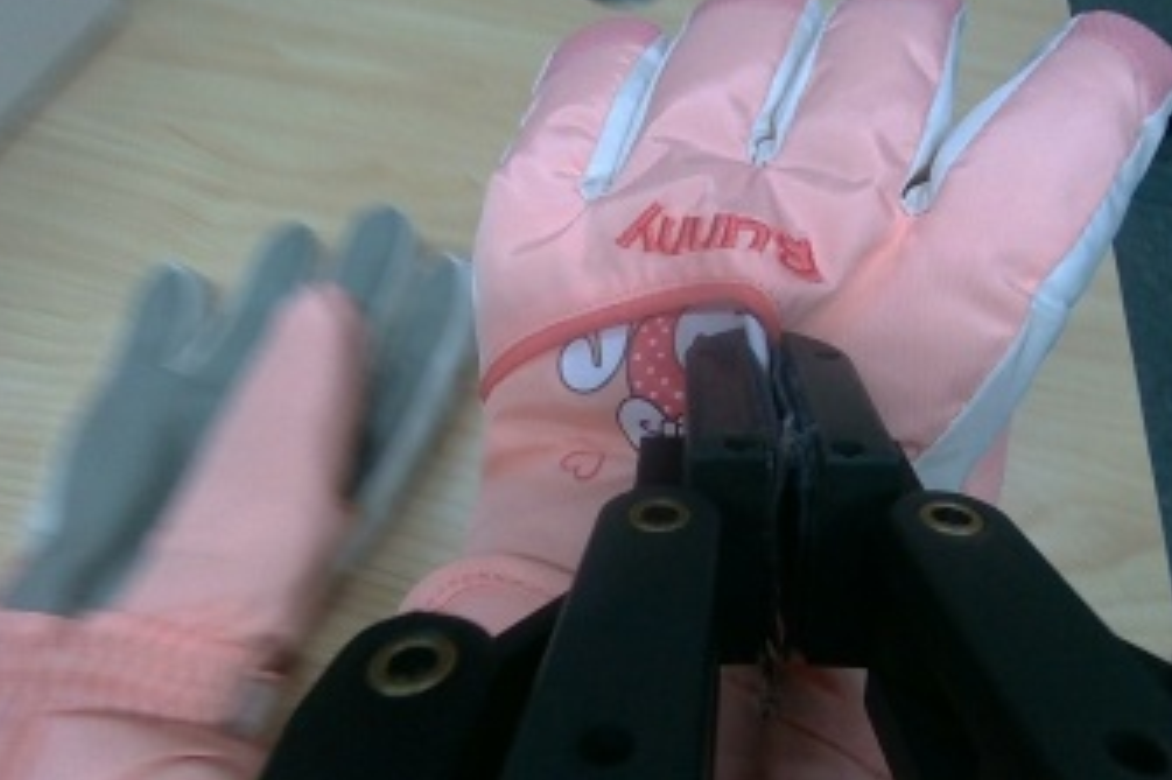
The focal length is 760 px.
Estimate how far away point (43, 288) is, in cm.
27.6
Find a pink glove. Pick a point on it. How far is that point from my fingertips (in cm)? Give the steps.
Where the fingertips would meet: at (744, 421), depth ≈ 11.2 cm
Pink glove: at (739, 173), depth ≈ 14.2 cm
Forward = object depth - fingertip depth = 14.2 - 11.2 = 3.0 cm
Right of the fingertips ≈ 0.2 cm
Down from the fingertips ≈ -4.4 cm
Distance = √(forward² + right² + down²) = √(3.0² + 0.2² + (-4.4)²) = 5.3 cm
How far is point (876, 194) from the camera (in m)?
0.137
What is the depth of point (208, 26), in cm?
35.8
